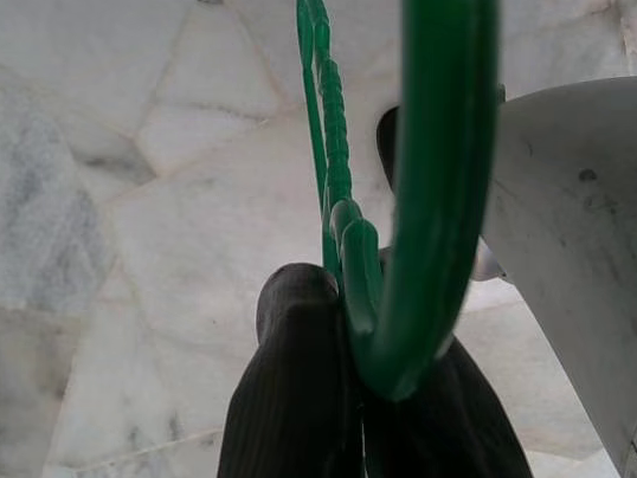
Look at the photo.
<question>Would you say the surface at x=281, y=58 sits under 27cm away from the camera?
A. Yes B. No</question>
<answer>B</answer>
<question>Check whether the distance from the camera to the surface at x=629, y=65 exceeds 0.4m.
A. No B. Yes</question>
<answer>B</answer>
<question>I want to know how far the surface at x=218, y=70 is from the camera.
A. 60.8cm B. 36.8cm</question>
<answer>A</answer>
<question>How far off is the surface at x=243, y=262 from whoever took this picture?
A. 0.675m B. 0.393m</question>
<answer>A</answer>
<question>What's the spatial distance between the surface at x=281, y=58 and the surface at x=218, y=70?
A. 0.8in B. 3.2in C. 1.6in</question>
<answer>B</answer>
